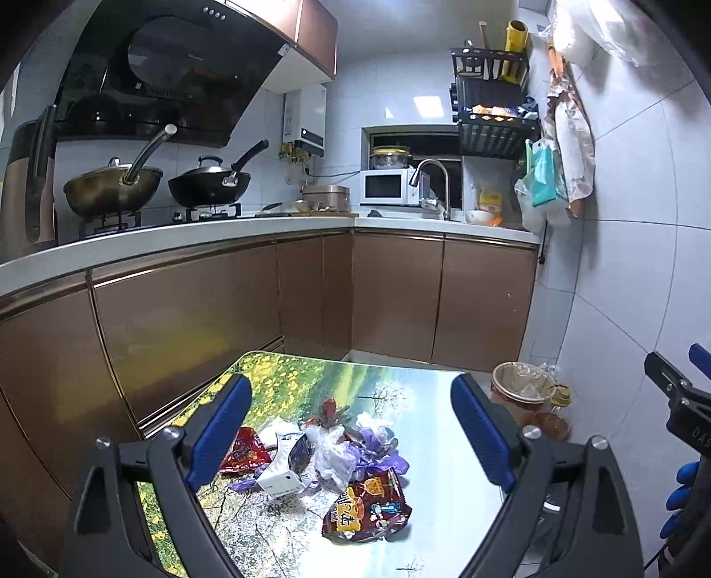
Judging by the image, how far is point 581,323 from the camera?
75.1cm

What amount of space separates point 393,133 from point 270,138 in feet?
3.030

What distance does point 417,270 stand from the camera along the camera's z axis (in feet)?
4.146

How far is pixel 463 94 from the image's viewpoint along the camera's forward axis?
99.5 centimetres

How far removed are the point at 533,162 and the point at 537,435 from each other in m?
1.201

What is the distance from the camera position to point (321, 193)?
1652 millimetres

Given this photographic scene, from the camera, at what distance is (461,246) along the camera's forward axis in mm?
1152

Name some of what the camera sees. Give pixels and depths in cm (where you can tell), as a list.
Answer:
- white carton [283,471]
- red wrapper [242,451]: 34.1 cm
- crumpled white plastic bag [330,453]: 32.6 cm
- red snack bag [366,506]: 25.9 cm
- low table [427,400]: 52.0 cm

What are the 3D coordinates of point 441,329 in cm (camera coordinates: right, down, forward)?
(43.9, 14.8, 128.9)

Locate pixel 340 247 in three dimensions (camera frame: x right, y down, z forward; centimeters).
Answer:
(-5.5, -23.3, 123.0)

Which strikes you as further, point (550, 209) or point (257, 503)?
point (550, 209)

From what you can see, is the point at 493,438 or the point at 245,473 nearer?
the point at 493,438

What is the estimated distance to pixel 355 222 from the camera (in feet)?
4.286

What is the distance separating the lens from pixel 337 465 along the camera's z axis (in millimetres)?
316

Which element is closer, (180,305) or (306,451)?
(306,451)

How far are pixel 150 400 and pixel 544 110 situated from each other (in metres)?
1.616

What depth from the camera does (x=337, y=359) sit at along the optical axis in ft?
4.500

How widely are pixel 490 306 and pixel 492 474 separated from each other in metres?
1.251
